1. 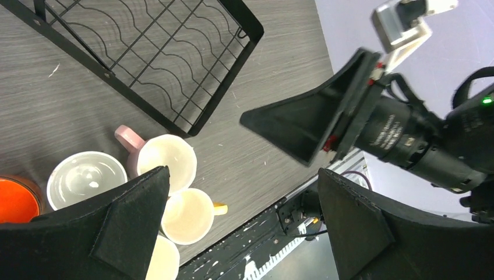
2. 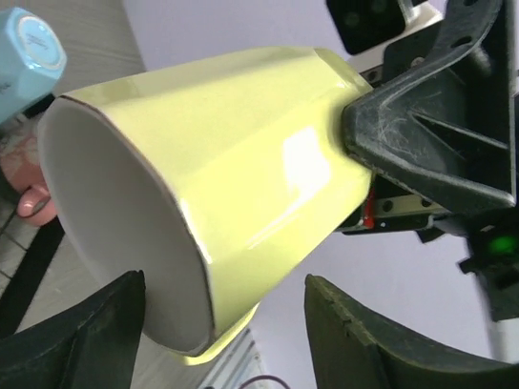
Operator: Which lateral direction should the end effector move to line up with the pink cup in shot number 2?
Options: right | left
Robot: left
